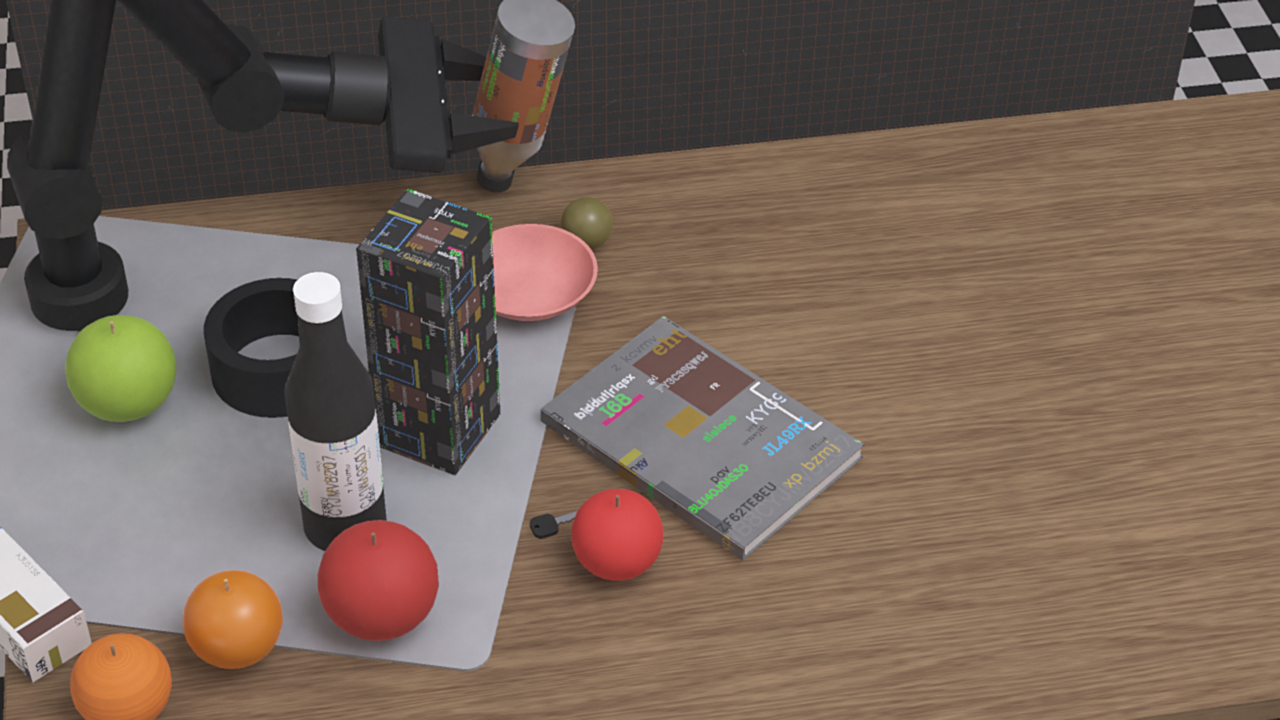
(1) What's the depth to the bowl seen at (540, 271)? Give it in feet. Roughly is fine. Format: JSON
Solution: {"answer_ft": 6}
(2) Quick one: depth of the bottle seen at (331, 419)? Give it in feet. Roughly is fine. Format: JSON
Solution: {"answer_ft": 5}
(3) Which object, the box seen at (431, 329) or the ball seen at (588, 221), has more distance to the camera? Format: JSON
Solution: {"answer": "ball"}
